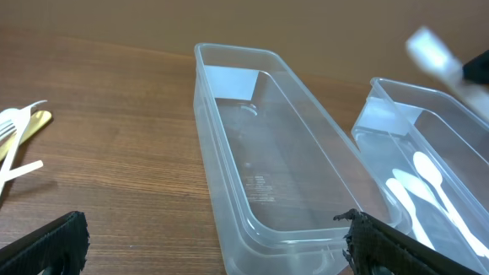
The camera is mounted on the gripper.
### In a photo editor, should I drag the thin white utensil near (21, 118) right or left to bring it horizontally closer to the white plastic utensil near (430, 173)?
Right

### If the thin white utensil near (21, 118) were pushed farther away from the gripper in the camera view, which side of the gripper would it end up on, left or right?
Left

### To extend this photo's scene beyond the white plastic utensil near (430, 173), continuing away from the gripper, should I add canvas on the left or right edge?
Right

